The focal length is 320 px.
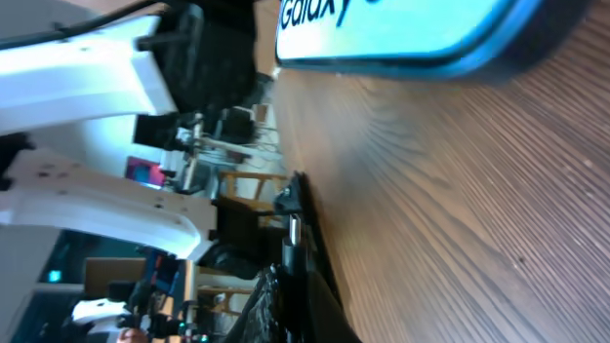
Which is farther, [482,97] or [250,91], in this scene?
[482,97]

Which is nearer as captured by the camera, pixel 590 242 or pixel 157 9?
pixel 590 242

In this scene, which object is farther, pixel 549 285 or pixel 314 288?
pixel 549 285

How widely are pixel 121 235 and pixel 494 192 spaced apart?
0.355 m

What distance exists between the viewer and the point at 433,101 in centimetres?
31.2

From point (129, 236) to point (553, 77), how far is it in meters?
0.402

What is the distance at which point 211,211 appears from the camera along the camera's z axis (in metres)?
0.379

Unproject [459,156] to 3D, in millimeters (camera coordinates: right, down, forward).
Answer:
(133, -13, 274)

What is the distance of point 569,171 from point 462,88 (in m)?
0.117

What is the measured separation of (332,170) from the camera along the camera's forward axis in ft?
1.534

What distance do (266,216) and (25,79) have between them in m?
0.316

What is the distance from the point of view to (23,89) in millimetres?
208

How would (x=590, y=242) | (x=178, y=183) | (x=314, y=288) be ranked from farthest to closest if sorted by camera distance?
1. (x=178, y=183)
2. (x=590, y=242)
3. (x=314, y=288)

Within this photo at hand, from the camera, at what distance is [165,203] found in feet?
1.149

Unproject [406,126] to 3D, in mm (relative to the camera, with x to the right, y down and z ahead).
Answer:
(110, -49, 342)

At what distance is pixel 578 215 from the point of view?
0.190 metres

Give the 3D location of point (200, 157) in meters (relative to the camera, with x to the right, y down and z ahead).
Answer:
(-0.886, -0.120, 2.673)

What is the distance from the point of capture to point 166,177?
98.19 inches

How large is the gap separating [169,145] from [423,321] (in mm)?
2364

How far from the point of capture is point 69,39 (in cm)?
21.4

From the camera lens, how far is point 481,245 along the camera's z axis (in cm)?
24.0

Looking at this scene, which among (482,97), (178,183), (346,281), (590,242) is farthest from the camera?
(178,183)

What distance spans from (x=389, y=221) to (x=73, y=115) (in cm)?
29.5
